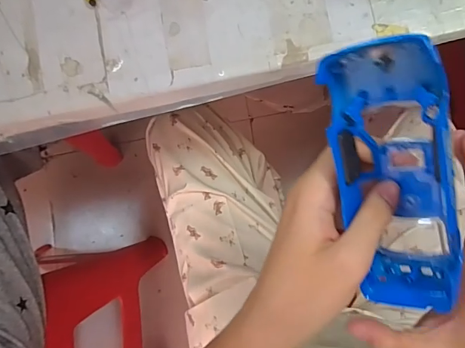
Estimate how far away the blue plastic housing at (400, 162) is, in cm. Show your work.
Edge pixels: (379, 38), (427, 311)
Physical size: about 14.1 cm
Size in the image = sqrt((427 - 379)^2 + (311 - 38)^2) = 277 px
Focal length: about 390 px
Depth = focal length * physical size / size in the image = 390 * 14.1 / 277 = 19.9 cm
